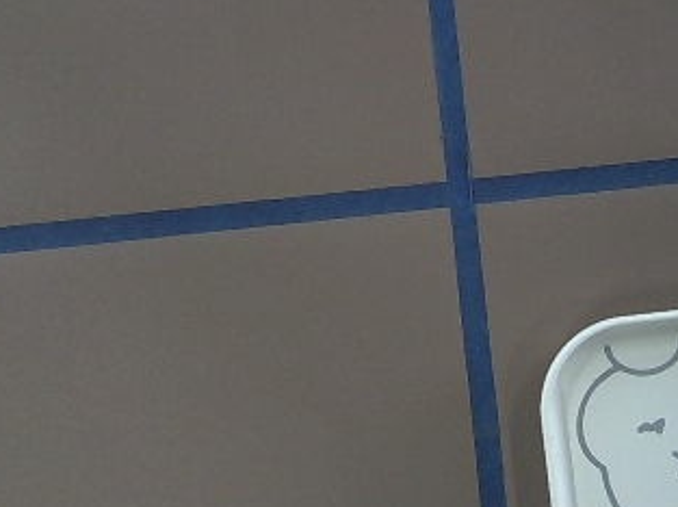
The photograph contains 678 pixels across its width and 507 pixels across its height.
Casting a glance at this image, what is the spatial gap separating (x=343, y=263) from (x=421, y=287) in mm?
31

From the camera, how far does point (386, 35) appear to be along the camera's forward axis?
0.383 m

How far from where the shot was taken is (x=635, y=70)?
0.379 m

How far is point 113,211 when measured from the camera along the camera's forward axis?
0.389 metres

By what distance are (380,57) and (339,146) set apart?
0.123 ft

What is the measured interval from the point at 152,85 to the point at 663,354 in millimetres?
219

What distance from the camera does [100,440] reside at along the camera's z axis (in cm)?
38.9

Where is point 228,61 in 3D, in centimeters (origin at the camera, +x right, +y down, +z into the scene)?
(-4.1, -7.2, 38.6)

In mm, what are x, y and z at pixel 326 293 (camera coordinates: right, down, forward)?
(-5, 15, 385)

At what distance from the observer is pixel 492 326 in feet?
1.255

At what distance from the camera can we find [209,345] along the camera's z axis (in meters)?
0.387

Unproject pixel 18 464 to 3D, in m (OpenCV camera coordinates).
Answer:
(-0.117, 0.078, 0.391)

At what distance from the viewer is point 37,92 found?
38.9 centimetres

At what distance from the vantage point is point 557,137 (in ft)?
1.250

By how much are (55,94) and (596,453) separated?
0.803 ft

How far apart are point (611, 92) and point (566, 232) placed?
0.058m

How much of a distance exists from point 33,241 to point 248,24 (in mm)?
113

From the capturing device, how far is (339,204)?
385 mm
